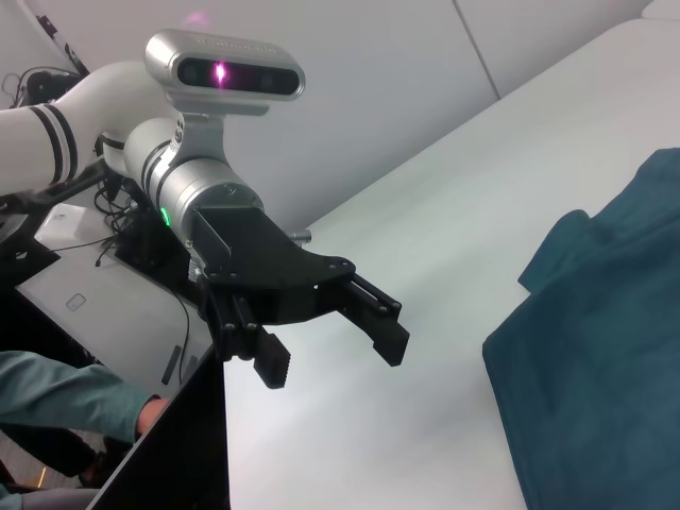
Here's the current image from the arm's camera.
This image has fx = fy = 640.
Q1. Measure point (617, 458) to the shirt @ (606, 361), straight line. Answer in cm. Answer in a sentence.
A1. I'd say 6.4 centimetres.

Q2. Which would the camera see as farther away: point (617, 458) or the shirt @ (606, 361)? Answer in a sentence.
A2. I think the shirt @ (606, 361).

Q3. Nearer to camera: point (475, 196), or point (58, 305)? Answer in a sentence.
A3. Point (475, 196) is closest.

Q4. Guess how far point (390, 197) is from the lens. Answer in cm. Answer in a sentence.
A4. Its depth is about 73.0 centimetres.

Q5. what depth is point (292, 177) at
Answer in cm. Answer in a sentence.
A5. I'd say 82.3 centimetres.

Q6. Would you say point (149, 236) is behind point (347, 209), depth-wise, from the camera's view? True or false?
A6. true

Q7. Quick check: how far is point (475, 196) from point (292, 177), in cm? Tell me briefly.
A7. Looks like 28.3 centimetres.

